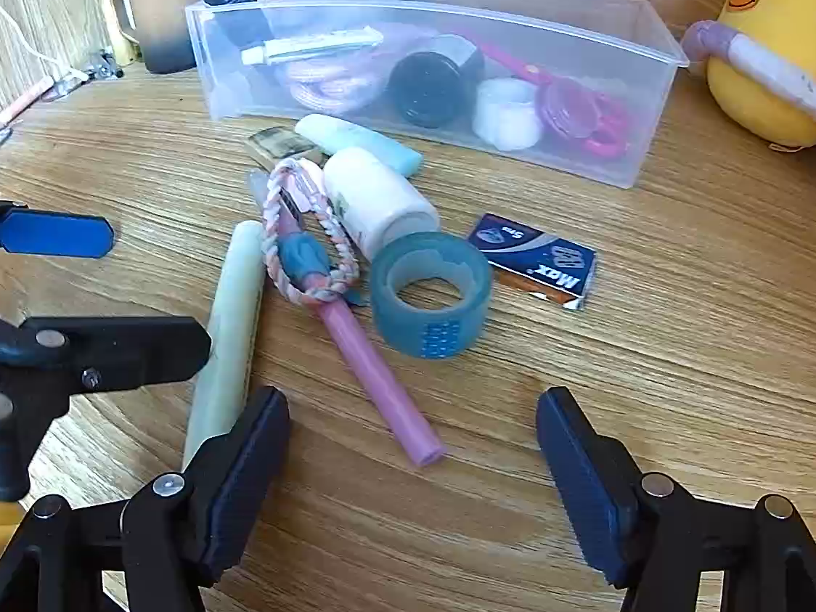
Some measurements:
Jaw opening for the teal tape roll?
A. 0.6 inches
B. 1.4 inches
C. 1.0 inches
D. 0.4 inches
B

Depth of the pale green tube from the viewer?
A. 3.2 inches
B. 2.2 inches
C. 4.6 inches
C

If I'm looking through this camera, how far away is the pink pen at (411, 429)?
A. 4.5 inches
B. 7.2 inches
C. 2.7 inches
D. 1.7 inches
A

